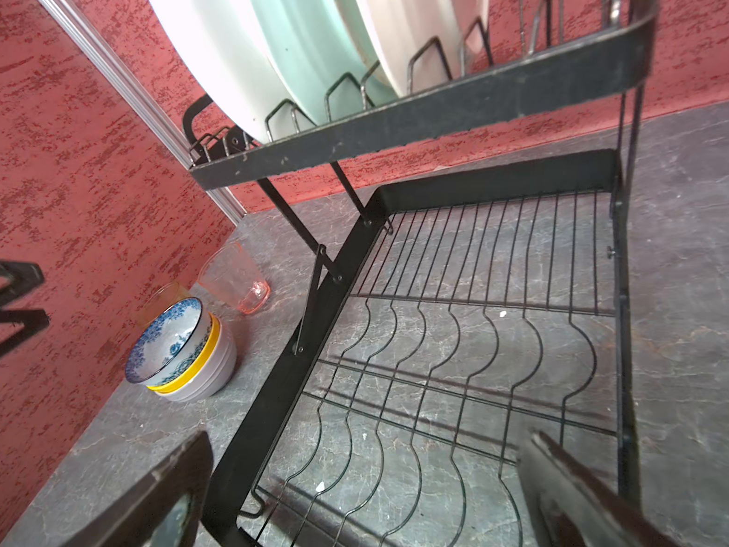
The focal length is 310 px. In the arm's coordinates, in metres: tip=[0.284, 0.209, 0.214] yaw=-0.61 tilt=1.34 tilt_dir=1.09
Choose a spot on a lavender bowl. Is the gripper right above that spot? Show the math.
Lavender bowl: at (209, 381)
Going straight down, the gripper lands: below the picture
Gap right in the picture ~ -0.294 m
Gap up in the picture ~ 0.179 m
Picture right, in the arm's axes = (cos(yaw), sin(yaw)) = (cos(-0.61), sin(-0.61)) = (0.820, -0.573)
Picture up, in the arm's axes = (-sin(yaw), cos(yaw)) = (0.573, 0.820)
Move = gap right * picture right + gap up * picture up = -0.294 * (0.820, -0.573) + 0.179 * (0.573, 0.820) = (-0.139, 0.315) m
Target = tip + move = (0.284, 0.209) + (-0.139, 0.315) = (0.145, 0.524) m
Length of the move = sqrt((-0.139)**2 + 0.315**2) = 0.344 m
Lined up (within 0.02 m)? 0.344 >= 0.02, so no
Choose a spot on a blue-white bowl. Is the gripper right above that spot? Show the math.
Blue-white bowl: at (162, 346)
Going straight down, the gripper lands: below the picture
Gap right in the picture ~ -0.369 m
Gap up in the picture ~ 0.231 m
Picture right, in the arm's axes = (cos(yaw), sin(yaw)) = (cos(-0.61), sin(-0.61)) = (0.820, -0.573)
Picture up, in the arm's axes = (-sin(yaw), cos(yaw)) = (0.573, 0.820)
Move = gap right * picture right + gap up * picture up = -0.369 * (0.820, -0.573) + 0.231 * (0.573, 0.820) = (-0.170, 0.401) m
Target = tip + move = (0.284, 0.209) + (-0.170, 0.401) = (0.114, 0.610) m
Length of the move = sqrt((-0.170)**2 + 0.401**2) = 0.436 m
Lined up (within 0.02 m)? 0.436 >= 0.02, so no
